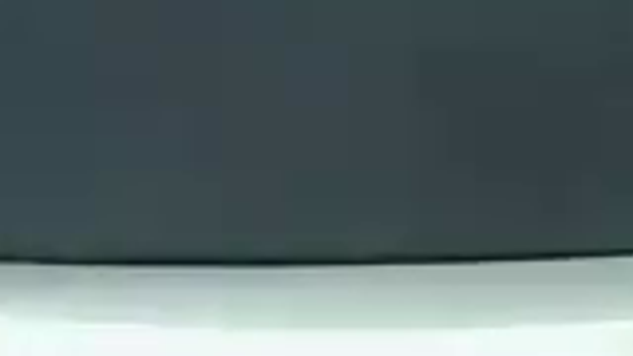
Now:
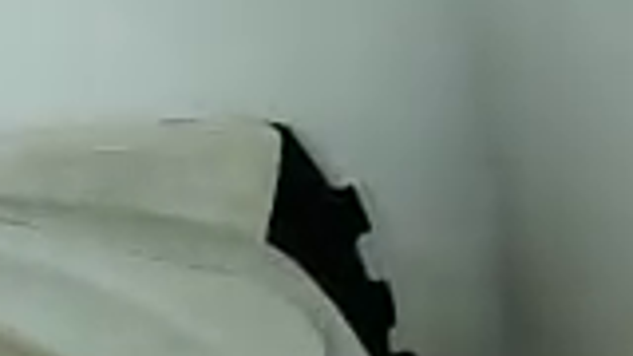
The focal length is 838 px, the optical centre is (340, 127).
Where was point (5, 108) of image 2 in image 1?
out of view
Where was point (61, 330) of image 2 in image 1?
out of view
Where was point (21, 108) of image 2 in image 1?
out of view
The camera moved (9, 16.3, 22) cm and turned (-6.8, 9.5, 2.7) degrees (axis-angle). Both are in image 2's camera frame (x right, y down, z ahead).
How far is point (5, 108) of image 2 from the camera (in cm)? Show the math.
Same point in image 1: out of view, so can't triangulate
Estimated depth ≈ 15.2 cm
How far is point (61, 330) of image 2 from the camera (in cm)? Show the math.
Same point in image 1: out of view, so can't triangulate
Estimated depth ≈ 7.6 cm
